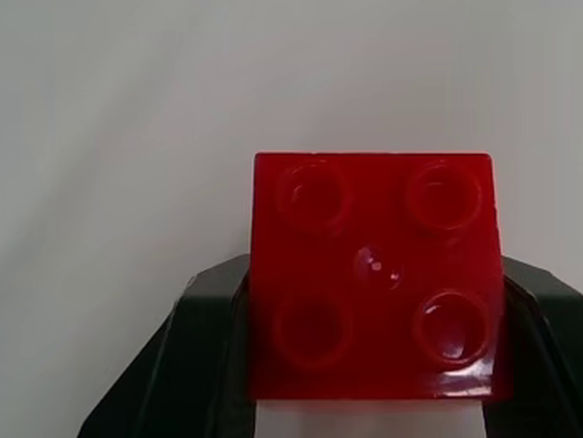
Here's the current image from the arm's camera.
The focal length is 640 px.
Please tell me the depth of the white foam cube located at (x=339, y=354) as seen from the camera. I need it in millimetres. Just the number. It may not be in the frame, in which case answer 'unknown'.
unknown
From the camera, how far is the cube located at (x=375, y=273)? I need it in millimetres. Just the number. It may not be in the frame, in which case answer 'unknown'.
78
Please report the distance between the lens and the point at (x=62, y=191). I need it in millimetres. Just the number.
136
